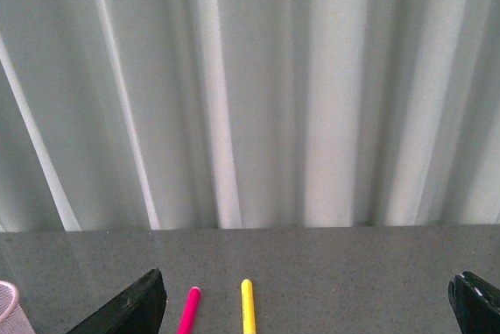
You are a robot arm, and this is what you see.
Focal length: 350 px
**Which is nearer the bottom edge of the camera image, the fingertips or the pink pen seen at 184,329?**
the pink pen seen at 184,329

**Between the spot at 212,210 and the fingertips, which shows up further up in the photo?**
the spot at 212,210

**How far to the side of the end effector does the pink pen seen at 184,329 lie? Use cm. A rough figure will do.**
left 12 cm

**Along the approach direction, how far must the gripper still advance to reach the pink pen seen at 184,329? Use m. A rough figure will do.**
about 0.22 m

